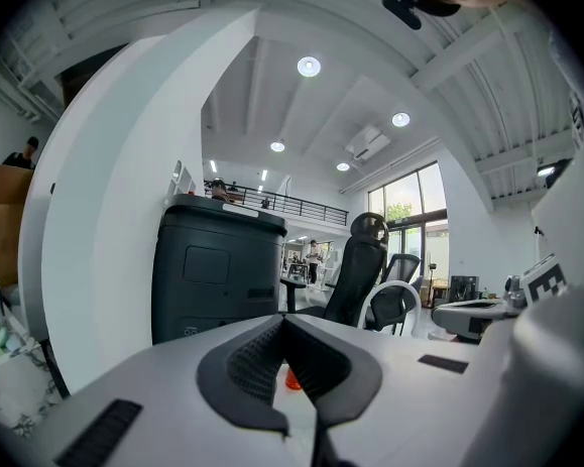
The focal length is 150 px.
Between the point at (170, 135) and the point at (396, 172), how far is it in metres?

6.44

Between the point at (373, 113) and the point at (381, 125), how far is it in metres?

0.54

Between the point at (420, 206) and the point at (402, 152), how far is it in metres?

1.86

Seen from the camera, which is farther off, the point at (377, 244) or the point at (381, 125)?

point at (381, 125)

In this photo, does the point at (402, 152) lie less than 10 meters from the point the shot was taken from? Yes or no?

yes

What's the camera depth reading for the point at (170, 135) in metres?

0.31

